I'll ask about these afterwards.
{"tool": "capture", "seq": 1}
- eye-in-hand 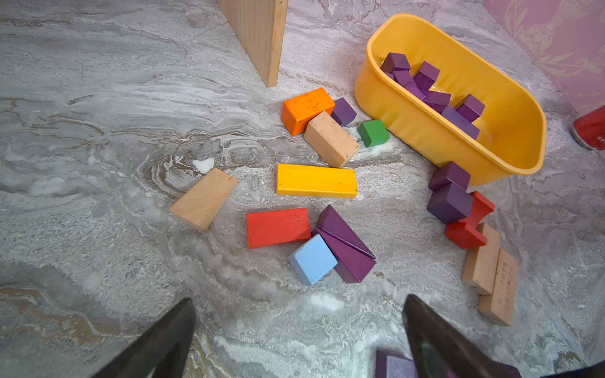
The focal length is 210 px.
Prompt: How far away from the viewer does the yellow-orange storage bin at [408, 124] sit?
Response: about 26.8cm

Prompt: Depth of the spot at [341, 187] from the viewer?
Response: about 23.5cm

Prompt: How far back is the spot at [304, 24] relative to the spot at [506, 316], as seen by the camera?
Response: about 13.6cm

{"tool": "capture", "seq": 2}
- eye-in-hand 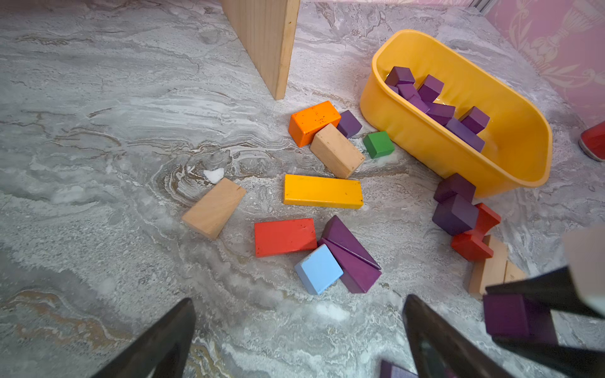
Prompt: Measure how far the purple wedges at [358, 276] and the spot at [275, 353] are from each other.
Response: about 9.4cm

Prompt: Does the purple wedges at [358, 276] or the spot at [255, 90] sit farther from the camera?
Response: the spot at [255, 90]

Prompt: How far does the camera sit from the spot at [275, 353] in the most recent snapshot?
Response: about 18.1cm

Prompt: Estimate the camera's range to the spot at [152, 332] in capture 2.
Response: about 7.3cm

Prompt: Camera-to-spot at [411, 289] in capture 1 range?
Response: about 22.3cm

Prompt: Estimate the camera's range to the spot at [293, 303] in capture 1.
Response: about 19.5cm

